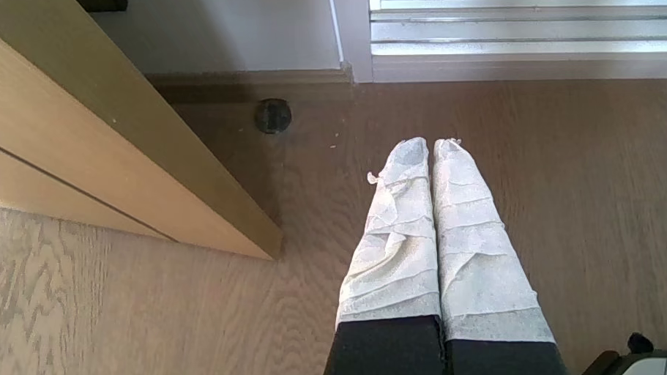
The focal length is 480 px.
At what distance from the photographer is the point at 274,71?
2.527ft

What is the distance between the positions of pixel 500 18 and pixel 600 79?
0.692 feet

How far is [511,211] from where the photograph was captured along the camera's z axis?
2.397ft

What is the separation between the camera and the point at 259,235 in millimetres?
619

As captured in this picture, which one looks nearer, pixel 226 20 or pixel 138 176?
pixel 138 176

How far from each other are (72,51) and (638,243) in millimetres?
761

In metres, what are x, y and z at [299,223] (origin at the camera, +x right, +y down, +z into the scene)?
(-0.051, 0.057, 0.763)

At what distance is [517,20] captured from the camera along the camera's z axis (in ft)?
2.502

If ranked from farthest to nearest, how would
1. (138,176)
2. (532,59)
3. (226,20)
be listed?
(532,59), (226,20), (138,176)

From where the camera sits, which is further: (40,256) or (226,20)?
(40,256)

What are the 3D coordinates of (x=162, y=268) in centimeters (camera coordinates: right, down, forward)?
(-25.9, 12.4, 75.7)

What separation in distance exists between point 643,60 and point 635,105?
75 mm

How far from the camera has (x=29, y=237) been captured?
79.4 centimetres

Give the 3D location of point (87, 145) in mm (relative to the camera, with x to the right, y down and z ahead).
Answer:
(-171, -30, 350)

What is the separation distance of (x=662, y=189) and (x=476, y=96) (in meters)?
0.336

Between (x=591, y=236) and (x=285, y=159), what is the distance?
0.503 metres

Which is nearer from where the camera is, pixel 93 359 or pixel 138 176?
pixel 138 176

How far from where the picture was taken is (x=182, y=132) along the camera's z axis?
0.382 m

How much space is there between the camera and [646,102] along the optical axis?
30.16 inches

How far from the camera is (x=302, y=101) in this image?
833 mm

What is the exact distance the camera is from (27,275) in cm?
77.9

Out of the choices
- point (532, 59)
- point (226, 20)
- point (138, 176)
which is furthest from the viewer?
point (532, 59)

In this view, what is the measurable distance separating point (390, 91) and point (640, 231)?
461mm
